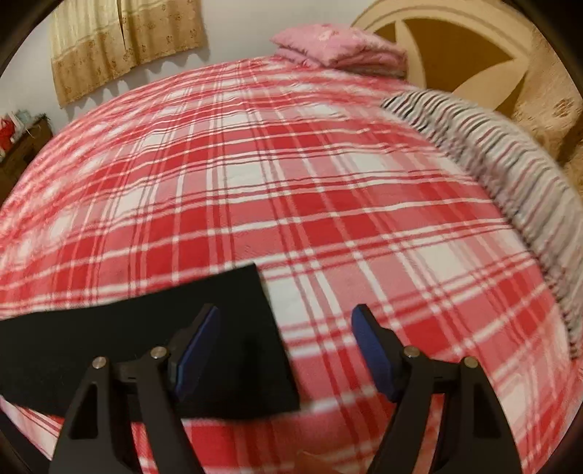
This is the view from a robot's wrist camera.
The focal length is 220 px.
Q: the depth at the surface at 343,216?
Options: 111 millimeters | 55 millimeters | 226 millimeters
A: 226 millimeters
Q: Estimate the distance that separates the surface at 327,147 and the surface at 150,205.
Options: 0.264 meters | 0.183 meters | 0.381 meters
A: 0.264 meters
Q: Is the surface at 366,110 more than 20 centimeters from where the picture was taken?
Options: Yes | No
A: Yes
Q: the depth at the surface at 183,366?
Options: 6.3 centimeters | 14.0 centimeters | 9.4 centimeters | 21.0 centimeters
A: 6.3 centimeters
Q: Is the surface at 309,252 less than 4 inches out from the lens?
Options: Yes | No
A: No
